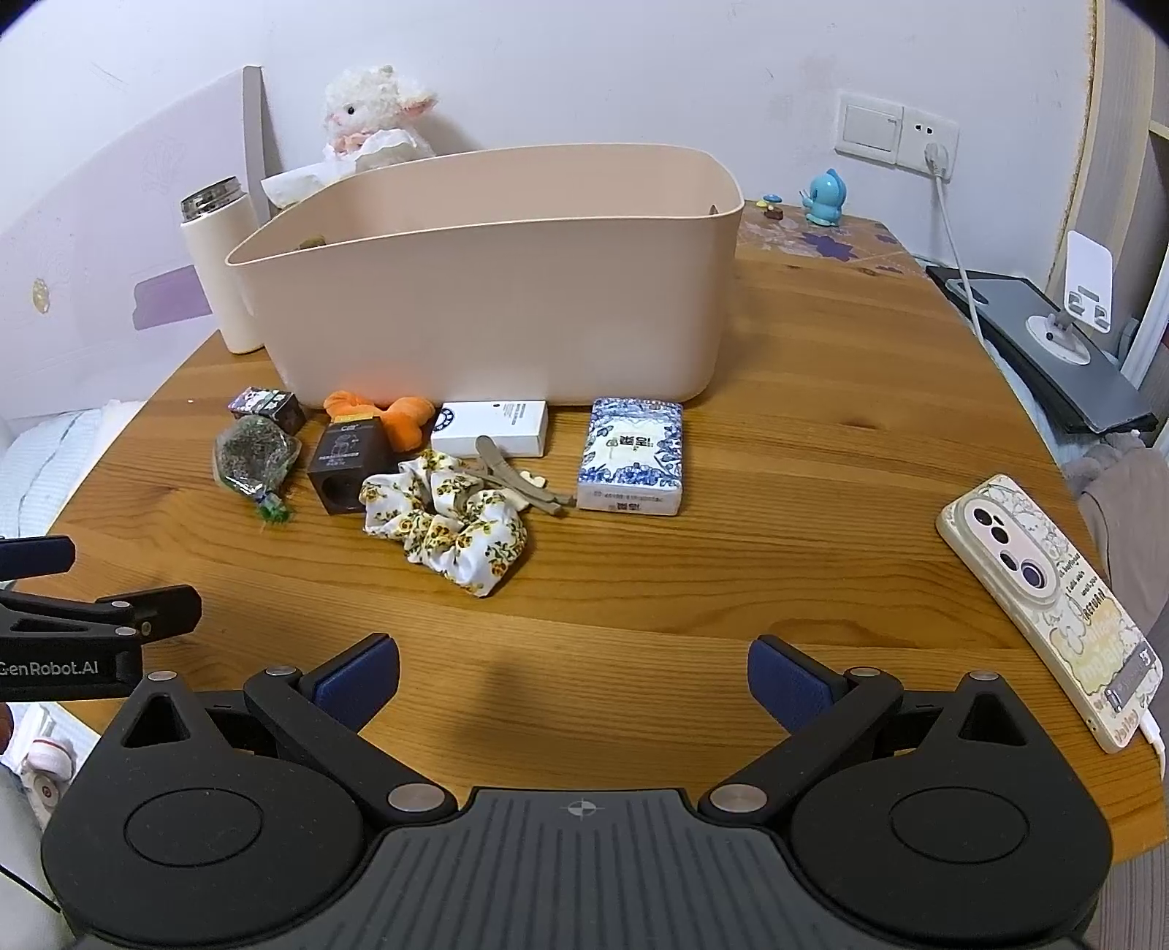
<question>camera to the beige tub distance pls
(Unit: mm)</question>
<answer>Approximately 228 mm.</answer>
<question>Check whether the width of the blue-and-white tissue pack is under 20 mm.</question>
<answer>no</answer>
<question>From where the camera stands, is the blue-and-white tissue pack or the blue figurine closer?</question>
<answer>The nearer one is the blue-and-white tissue pack.</answer>
